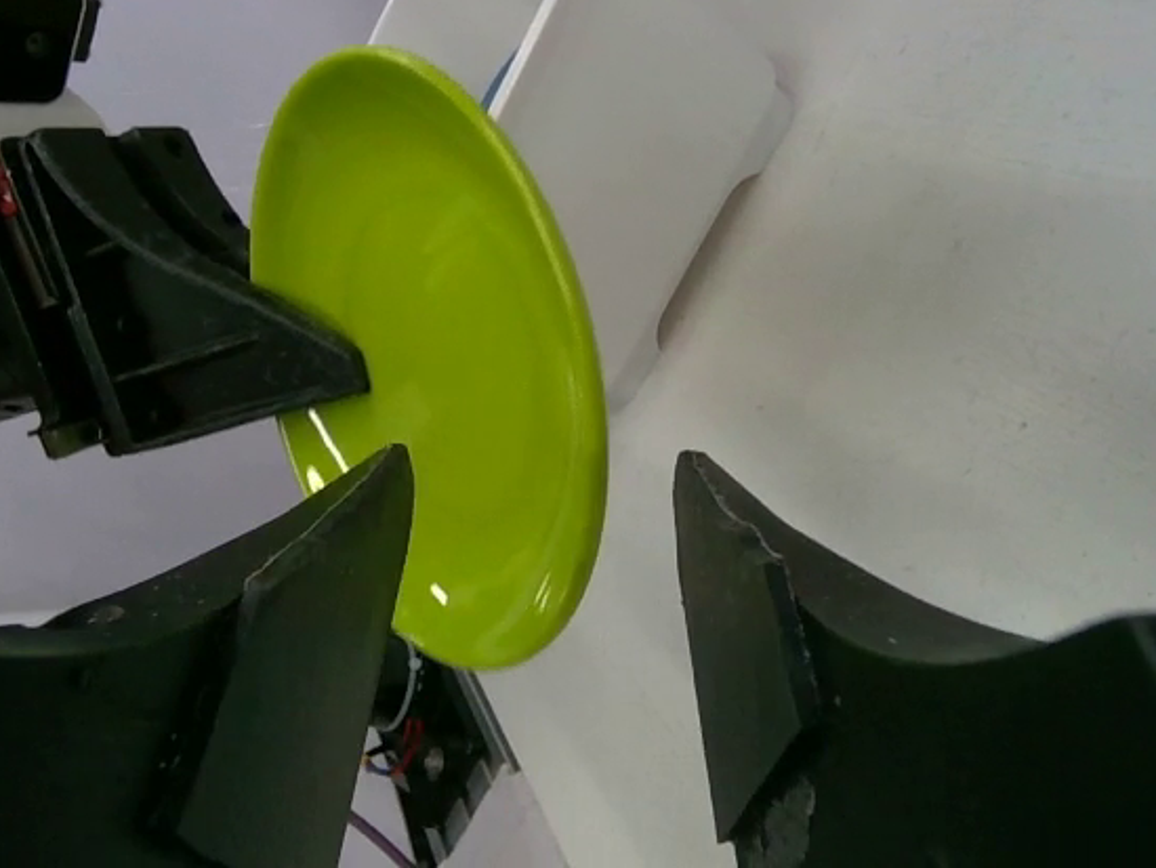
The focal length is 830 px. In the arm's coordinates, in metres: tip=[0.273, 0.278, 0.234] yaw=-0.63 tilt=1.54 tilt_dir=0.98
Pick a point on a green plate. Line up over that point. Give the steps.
Green plate: pixel (404, 228)
Spot straight below the gripper: (584, 484)
Error right in the image ≈ -0.038 m
Error up in the image ≈ 0.081 m
Image right, in the arm's axes = (cos(yaw), sin(yaw)) = (cos(-0.63), sin(-0.63)) = (0.808, -0.589)
Image up, in the arm's axes = (-sin(yaw), cos(yaw)) = (0.589, 0.808)
Move = error right · image right + error up · image up = -0.038 · (0.808, -0.589) + 0.081 · (0.589, 0.808) = (0.017, 0.088) m
Target = tip + move = (0.273, 0.278) + (0.017, 0.088) = (0.290, 0.366) m
Distance to move = √(0.017² + 0.088²) = 0.090 m
Lined up before moving (within 0.02 m)? 0.090 ≥ 0.02, so no
